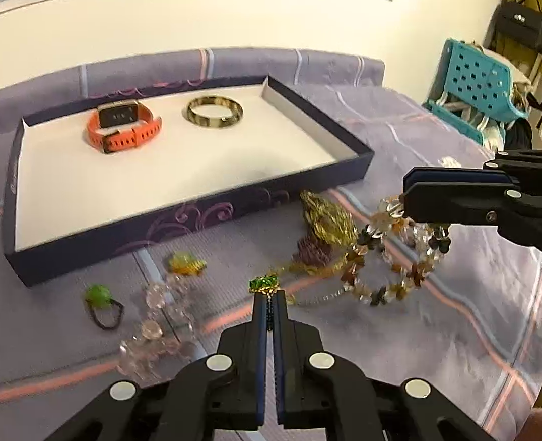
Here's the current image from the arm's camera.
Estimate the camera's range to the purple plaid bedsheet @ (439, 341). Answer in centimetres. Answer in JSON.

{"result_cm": 17.4}

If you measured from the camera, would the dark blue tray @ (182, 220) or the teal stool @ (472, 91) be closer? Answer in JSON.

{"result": "dark blue tray"}

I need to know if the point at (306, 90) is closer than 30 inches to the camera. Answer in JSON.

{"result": true}

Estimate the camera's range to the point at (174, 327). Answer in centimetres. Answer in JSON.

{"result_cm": 15.6}

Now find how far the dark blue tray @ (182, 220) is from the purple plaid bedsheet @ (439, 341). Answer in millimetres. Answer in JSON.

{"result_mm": 188}

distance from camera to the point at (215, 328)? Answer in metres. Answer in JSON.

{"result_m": 0.161}

